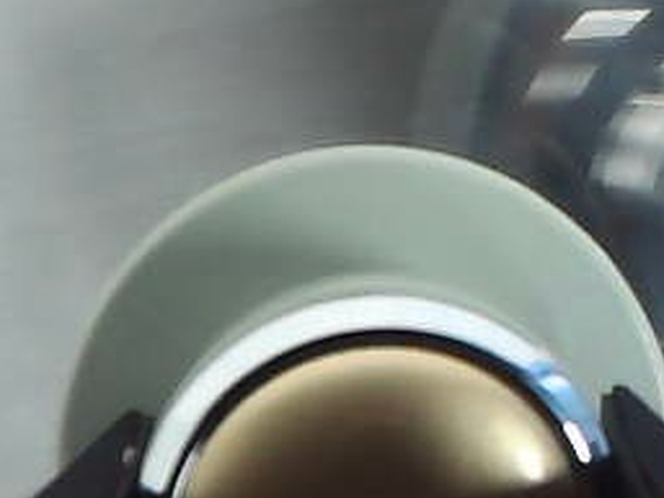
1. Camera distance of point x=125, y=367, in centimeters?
13.0 centimeters
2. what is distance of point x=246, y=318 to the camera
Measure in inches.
4.4 inches
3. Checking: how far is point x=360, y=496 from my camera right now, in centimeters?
10.2 centimeters
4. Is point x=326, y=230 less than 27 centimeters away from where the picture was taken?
Yes
